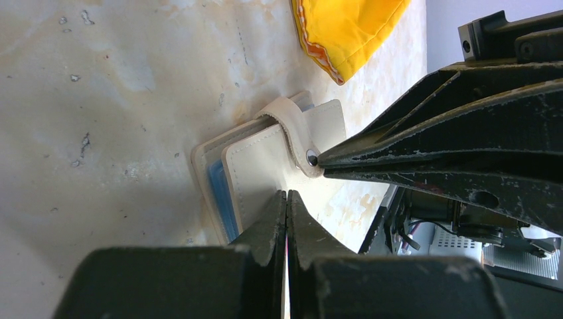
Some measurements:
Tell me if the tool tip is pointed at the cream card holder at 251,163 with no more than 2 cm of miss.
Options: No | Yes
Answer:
No
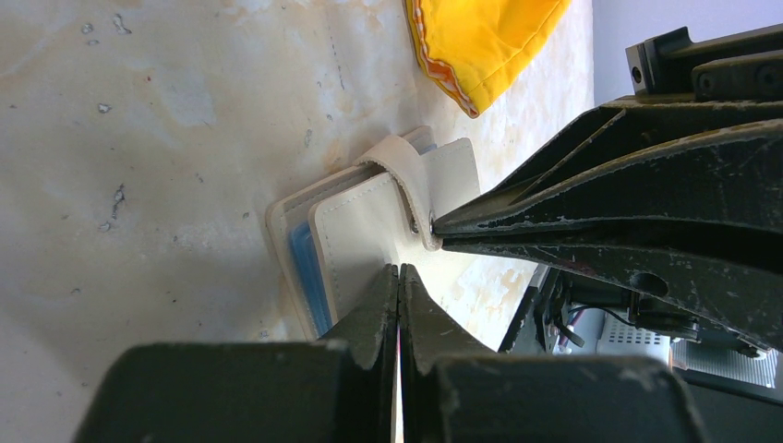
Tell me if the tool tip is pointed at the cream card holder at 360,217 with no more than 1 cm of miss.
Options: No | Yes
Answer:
No
